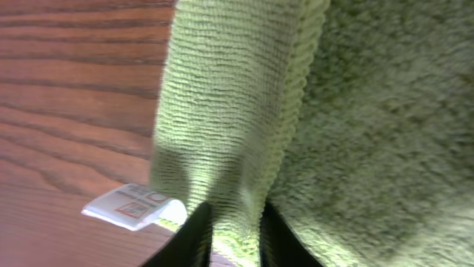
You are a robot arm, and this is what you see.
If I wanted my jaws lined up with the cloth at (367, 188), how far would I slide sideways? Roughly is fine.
0.05m right
